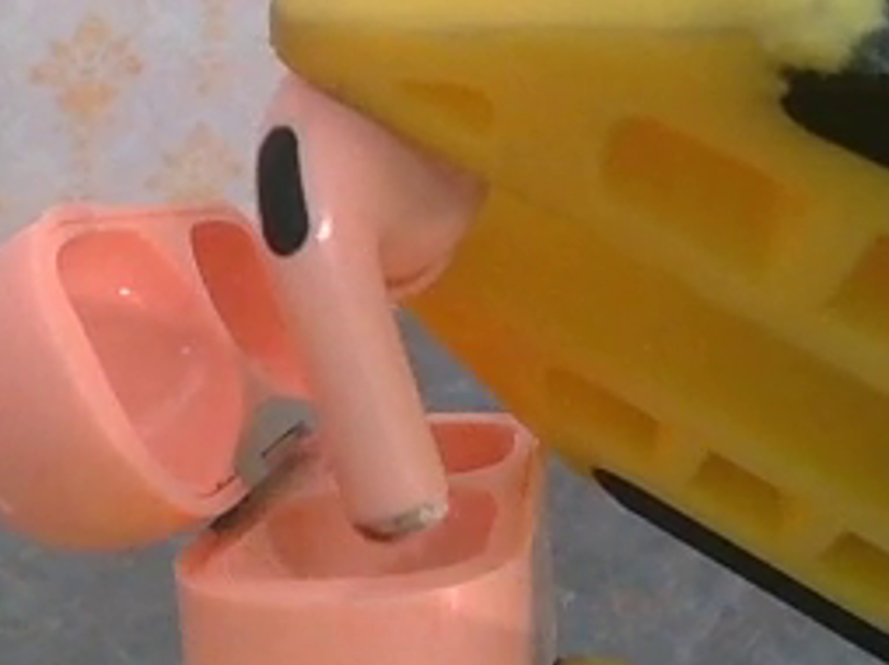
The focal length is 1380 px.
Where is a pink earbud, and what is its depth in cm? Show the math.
Position in the image: (369, 215)
Edge pixels: (336, 479), (375, 125)
Apparent size = sqrt((375 - 336)^2 + (479 - 125)^2) = 356 px
Actual size: about 2.1 cm
Depth = focal length * actual size / apparent size = 1380 * 2.1 / 356 = 8.1 cm
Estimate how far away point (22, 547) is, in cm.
57.2
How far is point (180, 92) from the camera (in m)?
0.690
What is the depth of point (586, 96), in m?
0.067
